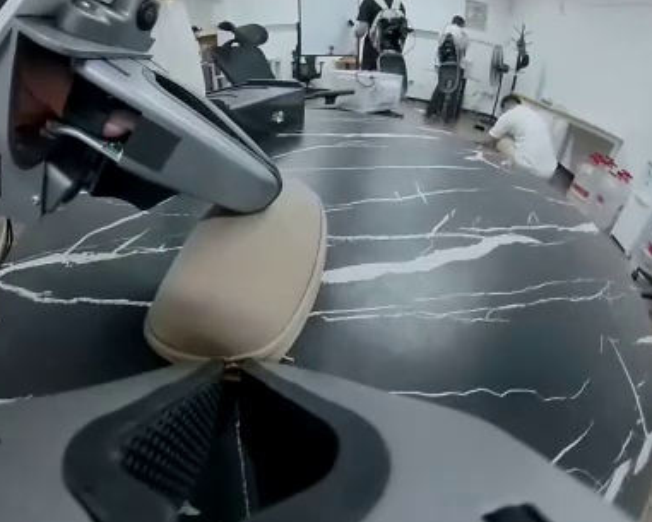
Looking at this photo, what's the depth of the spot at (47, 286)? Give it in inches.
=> 4.9
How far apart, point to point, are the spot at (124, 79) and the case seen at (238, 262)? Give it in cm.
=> 9.5
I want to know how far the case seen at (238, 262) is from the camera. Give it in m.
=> 0.118
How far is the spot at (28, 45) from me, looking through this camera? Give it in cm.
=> 3.3
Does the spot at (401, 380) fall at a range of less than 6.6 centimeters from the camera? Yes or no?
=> No.
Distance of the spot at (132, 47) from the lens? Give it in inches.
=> 3.1
